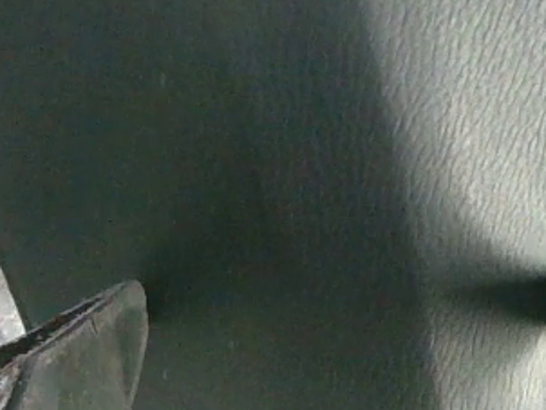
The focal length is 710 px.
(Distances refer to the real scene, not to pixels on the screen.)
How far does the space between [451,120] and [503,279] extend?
0.04 m

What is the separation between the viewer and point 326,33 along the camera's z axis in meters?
0.11

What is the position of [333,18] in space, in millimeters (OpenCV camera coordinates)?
(10, -29, 110)

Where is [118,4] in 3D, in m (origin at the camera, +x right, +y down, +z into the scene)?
(-0.026, -0.034, 0.125)

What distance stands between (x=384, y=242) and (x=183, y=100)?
0.04 metres

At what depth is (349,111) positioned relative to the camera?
0.12 m

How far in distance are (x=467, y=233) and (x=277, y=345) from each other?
43 mm

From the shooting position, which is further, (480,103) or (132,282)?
(132,282)

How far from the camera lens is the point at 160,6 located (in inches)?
4.76

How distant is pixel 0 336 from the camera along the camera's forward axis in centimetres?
19.1

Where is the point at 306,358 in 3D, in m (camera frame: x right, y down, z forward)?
(0.007, 0.030, 0.138)

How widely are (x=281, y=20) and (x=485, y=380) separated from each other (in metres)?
0.08

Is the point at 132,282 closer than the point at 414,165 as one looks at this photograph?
No

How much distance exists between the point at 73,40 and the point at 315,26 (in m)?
0.05

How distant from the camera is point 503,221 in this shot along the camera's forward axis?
127 mm

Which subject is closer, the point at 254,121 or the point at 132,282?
the point at 254,121

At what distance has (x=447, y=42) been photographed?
4.41 inches

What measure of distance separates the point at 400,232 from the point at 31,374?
6.3cm

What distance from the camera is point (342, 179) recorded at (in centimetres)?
12.2

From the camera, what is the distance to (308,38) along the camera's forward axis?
0.370 ft

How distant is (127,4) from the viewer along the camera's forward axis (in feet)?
0.41
